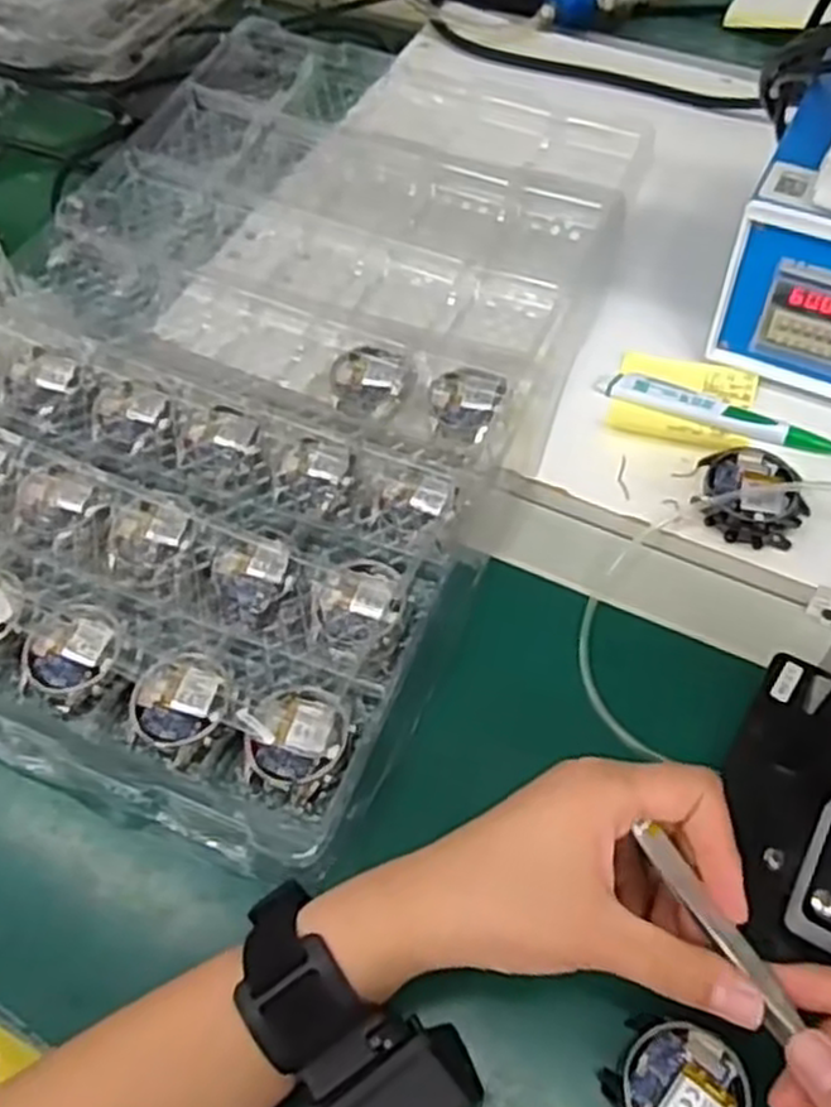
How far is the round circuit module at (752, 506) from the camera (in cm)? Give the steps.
Edges: (694, 502), (807, 502)
Actual size ≈ 5.7 cm
Size in pixels = 807 - 694 = 113 px
Focal length ≈ 920 px
Depth = focal length × actual size / size in pixels = 920 × 5.7 / 113 = 46.4 cm
